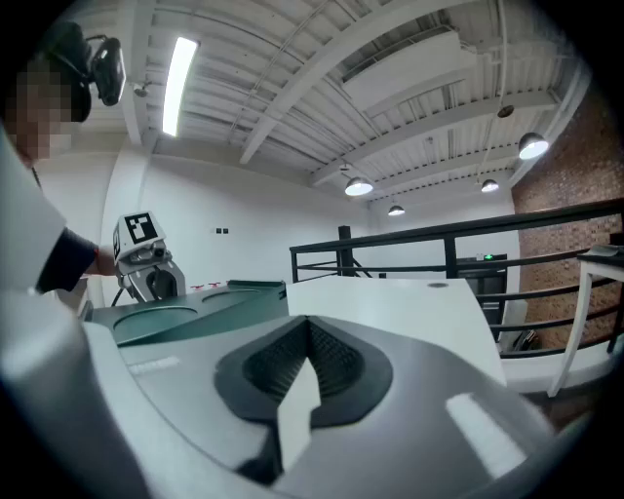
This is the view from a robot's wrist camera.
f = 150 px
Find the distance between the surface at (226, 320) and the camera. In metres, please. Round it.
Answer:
0.18 m.
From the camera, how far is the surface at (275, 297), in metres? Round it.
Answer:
0.27 m.
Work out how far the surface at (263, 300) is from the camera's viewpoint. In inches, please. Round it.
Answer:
10 in.
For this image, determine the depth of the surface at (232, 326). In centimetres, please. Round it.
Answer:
19 cm.
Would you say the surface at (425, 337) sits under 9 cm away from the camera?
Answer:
No.
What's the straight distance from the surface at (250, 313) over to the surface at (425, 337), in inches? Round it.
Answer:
11 in.
